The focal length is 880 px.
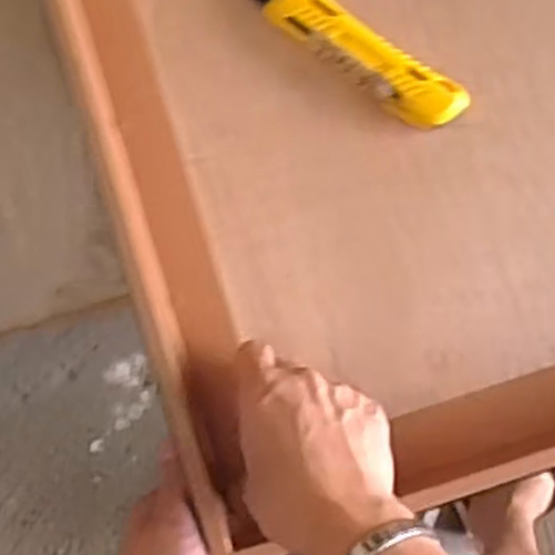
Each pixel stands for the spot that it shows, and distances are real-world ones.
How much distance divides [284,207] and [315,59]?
91mm

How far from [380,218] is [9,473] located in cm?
94.2

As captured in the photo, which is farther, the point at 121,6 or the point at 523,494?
the point at 523,494

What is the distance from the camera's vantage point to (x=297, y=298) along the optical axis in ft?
1.73

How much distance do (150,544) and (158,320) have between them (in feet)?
0.38

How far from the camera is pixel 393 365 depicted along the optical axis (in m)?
0.52

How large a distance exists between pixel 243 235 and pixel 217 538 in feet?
0.56

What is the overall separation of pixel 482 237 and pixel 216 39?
200 mm

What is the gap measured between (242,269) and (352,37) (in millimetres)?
154

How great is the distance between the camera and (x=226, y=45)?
0.53 meters

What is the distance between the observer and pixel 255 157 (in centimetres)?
53.0

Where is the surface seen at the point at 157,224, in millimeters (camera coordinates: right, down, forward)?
(-72, -32, 539)

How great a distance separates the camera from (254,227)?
53.1 centimetres

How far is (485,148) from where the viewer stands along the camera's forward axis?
524 millimetres

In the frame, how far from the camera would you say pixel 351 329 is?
0.53 meters

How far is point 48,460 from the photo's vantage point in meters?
1.30

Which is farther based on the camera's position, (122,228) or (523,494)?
(523,494)

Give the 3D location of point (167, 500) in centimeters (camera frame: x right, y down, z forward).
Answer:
(-5.8, 11.8, 48.2)

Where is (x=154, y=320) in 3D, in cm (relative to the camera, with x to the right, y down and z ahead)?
(-6.7, 2.3, 48.7)

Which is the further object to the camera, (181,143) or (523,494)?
(523,494)

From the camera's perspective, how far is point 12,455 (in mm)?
1297
